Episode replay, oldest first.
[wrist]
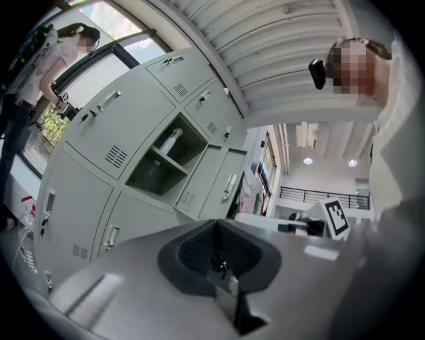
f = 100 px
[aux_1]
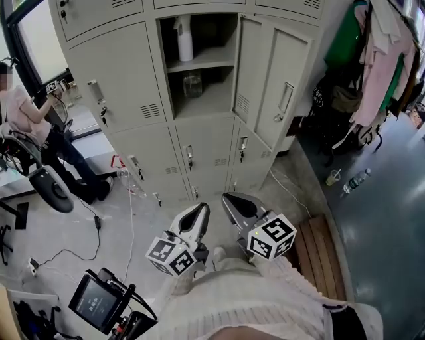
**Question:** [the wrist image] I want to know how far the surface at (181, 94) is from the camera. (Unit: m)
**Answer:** 0.440

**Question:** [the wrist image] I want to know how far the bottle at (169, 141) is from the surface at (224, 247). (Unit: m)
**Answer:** 0.563

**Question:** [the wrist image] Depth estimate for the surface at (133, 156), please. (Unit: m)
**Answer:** 0.327

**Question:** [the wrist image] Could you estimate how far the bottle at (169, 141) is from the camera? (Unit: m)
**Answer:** 0.525

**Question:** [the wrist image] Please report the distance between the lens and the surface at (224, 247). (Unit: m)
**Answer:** 0.089

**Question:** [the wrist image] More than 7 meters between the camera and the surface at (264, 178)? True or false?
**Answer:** false

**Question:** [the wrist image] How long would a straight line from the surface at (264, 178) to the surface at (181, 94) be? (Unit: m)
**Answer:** 3.679

